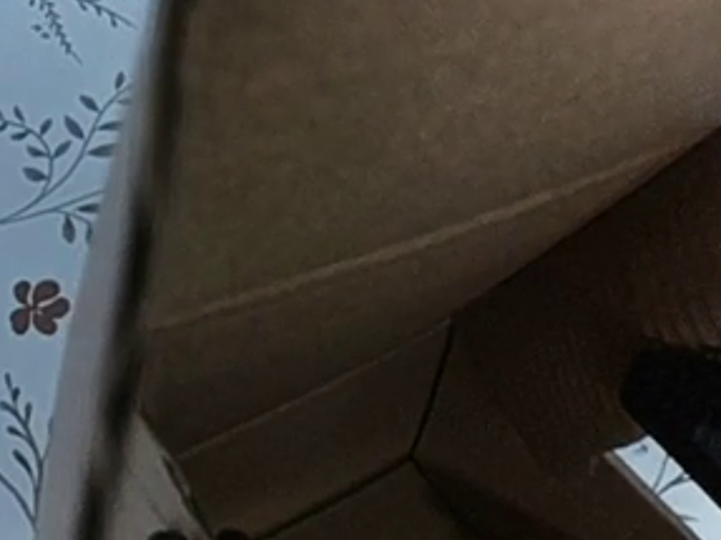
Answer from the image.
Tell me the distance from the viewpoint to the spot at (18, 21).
24.1 cm
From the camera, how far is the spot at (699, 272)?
13.3 cm
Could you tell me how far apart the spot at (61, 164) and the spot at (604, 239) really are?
16.0 cm
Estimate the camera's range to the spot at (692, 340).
13.8 cm
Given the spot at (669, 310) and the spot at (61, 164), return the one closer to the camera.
the spot at (669, 310)
